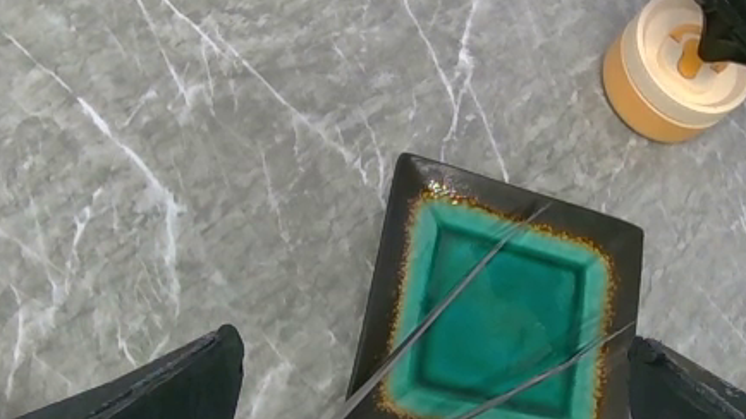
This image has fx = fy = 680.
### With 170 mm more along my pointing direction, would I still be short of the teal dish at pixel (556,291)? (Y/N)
Y

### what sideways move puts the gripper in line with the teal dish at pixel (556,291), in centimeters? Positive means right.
7.6

